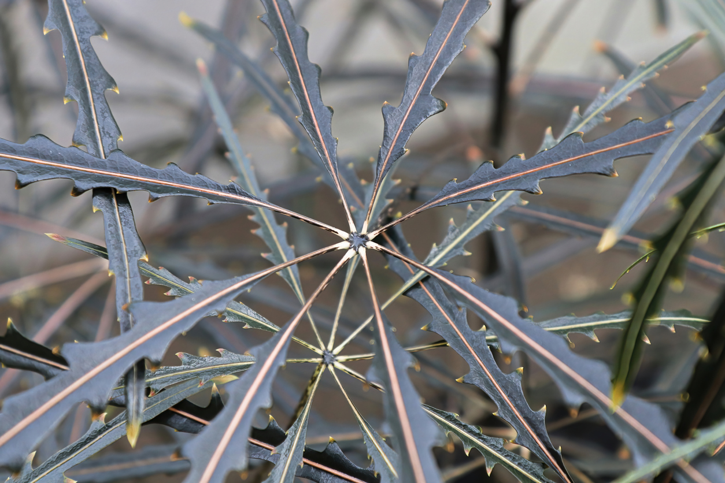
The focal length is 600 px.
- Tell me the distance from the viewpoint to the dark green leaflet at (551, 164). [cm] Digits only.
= 18.0
